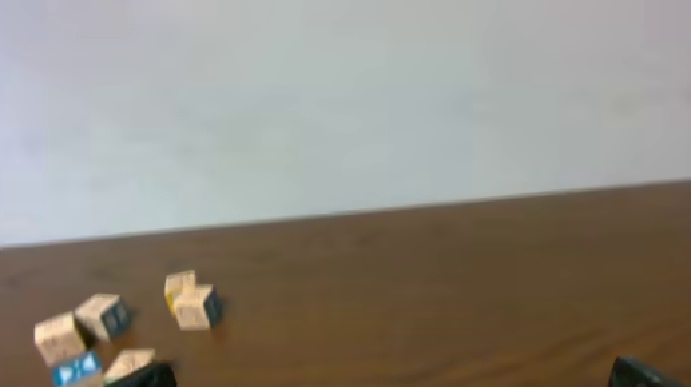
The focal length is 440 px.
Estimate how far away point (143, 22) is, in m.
0.50
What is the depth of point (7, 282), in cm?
52.5
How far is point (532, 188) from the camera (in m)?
0.63
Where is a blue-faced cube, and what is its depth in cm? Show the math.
Location: (100, 314)
Opposite edges: (91, 297), (116, 334)
Apparent size = sqrt((116 - 91)**2 + (334 - 297)**2) = 45 px
Physical size ~ 4.3 cm
Distance from the camera = focal length * physical size / apparent size = 440 * 4.3 / 45 = 42.0 cm
